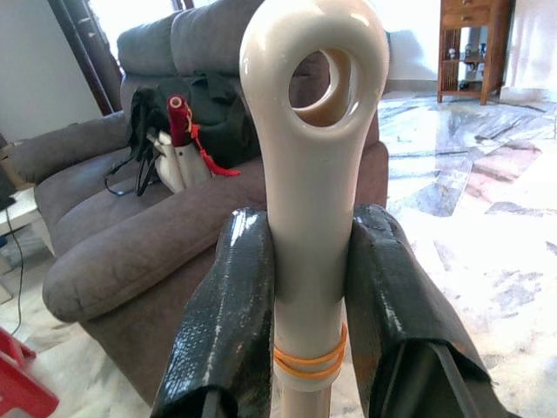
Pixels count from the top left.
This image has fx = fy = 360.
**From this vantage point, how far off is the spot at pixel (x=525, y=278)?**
Somewhere near 102.6 centimetres.

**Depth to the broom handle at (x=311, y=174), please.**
It's roughly 7.4 centimetres from the lens.

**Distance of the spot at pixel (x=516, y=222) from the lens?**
The depth is 122.6 centimetres.

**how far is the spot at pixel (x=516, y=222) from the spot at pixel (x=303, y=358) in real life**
Looks like 138.9 centimetres.

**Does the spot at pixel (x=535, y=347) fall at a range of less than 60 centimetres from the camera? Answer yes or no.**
No

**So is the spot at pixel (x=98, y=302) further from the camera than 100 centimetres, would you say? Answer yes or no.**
No

